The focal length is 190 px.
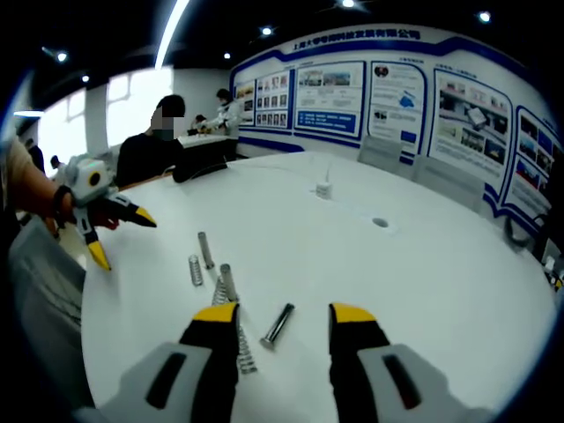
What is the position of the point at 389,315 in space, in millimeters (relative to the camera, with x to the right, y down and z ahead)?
(134, 124, 186)

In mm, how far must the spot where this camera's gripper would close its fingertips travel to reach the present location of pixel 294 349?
79

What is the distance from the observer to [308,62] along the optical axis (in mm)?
2039

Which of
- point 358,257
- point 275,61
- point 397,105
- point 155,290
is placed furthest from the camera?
point 275,61

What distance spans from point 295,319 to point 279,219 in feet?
0.73

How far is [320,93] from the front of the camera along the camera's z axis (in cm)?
215.8

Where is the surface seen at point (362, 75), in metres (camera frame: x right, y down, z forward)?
(0.926, -1.707, 1.584)

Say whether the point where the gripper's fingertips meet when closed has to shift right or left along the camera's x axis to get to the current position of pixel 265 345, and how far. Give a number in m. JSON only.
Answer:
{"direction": "left", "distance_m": 0.024}

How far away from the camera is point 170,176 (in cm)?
63.9

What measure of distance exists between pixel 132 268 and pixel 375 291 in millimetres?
380

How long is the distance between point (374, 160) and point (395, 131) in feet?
1.51

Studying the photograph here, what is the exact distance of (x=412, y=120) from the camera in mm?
1399

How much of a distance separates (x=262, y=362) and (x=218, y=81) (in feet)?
17.56

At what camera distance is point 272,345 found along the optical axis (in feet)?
0.52

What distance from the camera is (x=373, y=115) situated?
174.1cm

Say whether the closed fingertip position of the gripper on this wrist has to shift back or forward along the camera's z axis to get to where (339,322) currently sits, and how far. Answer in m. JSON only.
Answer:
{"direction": "back", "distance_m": 0.045}

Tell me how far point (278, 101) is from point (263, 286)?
338.0 cm

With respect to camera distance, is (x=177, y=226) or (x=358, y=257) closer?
(x=358, y=257)

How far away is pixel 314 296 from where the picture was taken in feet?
0.72

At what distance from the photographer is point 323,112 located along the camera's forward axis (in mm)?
2244

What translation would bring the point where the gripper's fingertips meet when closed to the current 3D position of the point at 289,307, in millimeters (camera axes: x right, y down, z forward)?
(1, 40, 67)

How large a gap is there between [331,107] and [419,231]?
2.34 metres

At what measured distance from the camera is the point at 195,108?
11.729 feet

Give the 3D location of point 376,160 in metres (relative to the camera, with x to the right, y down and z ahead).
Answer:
(0.951, -0.593, 1.696)

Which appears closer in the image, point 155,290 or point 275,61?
point 155,290

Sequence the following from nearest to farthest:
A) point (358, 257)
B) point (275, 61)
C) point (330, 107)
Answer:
point (358, 257)
point (330, 107)
point (275, 61)

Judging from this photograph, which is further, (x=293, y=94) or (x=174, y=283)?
(x=293, y=94)
